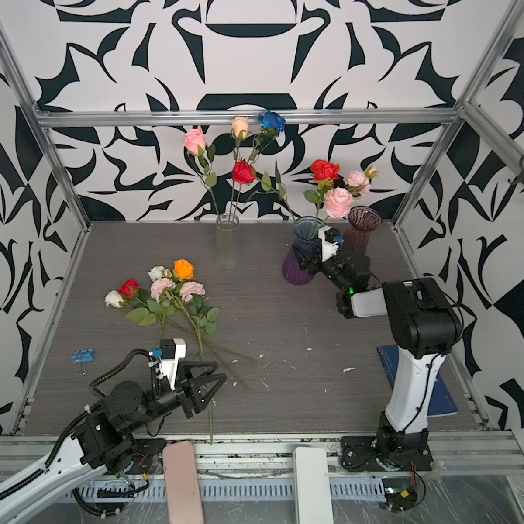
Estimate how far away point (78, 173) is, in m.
1.131
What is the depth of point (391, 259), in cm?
114.8
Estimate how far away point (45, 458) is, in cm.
56.1
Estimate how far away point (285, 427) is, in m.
0.798
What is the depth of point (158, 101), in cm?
93.6
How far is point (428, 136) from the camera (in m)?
1.029
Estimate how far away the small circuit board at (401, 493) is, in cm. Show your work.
Opposite edges: (385, 493), (417, 493)
Real span ≈ 6.7 cm
Span in the image = 417 - 385 = 32 px
Focal length ≈ 330 px
Distance from the camera = focal length · real span / span in the image = 330 · 6.7 / 32 = 69.1 cm
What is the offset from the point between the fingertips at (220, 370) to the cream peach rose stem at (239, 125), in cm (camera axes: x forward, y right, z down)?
17.3, 4.8, -58.6
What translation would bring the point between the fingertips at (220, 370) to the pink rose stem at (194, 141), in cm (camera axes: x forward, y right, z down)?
9.5, -6.5, -51.7
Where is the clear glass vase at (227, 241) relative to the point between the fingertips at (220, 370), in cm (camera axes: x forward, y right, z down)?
34.0, 1.4, -28.7
